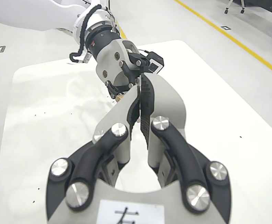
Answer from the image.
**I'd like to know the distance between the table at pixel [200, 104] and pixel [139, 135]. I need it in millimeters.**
Close to 183 mm.

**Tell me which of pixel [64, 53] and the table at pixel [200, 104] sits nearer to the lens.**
The table at pixel [200, 104] is nearer.

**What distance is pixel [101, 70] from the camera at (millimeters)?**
Somewhere near 254 mm.

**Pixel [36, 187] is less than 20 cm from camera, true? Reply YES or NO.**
NO.

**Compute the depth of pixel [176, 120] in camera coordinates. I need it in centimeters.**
Its depth is about 9.6 cm.

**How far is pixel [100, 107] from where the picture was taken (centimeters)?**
I'd estimate 41.3 cm.

